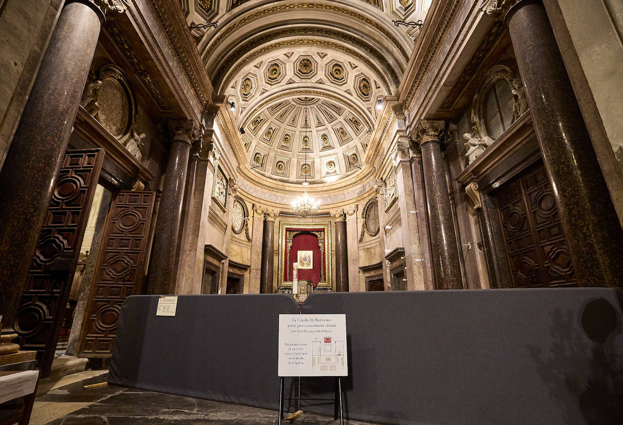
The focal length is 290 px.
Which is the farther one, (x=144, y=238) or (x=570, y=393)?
(x=144, y=238)

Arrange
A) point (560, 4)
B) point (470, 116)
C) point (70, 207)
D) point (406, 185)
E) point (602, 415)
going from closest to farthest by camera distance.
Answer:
point (602, 415), point (560, 4), point (70, 207), point (470, 116), point (406, 185)

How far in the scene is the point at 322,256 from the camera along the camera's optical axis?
1396 centimetres

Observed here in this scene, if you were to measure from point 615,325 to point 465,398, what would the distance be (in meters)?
1.06

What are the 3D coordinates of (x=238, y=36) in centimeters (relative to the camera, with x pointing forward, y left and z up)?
(862, 218, 526)

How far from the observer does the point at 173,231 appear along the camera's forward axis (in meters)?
6.03

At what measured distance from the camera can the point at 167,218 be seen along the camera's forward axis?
607cm

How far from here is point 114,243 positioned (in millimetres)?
5348

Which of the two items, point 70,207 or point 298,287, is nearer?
point 70,207

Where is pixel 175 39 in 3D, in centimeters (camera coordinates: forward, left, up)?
(584, 276, 350)

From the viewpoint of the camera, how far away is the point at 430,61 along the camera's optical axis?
6.38m

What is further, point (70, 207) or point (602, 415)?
point (70, 207)

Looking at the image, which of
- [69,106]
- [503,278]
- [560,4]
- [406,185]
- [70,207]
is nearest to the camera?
[560,4]

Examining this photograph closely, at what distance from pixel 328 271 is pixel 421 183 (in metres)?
7.45

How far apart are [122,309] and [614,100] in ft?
15.9

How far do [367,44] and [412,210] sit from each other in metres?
5.44

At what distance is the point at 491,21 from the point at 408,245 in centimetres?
470

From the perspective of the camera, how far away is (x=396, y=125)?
8.16 metres

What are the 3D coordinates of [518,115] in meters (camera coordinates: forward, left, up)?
(4.70, -3.36, 1.58)

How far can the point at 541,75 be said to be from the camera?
10.5 feet

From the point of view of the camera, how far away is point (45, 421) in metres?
2.05

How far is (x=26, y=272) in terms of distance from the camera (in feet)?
8.62

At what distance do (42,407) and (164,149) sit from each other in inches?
227
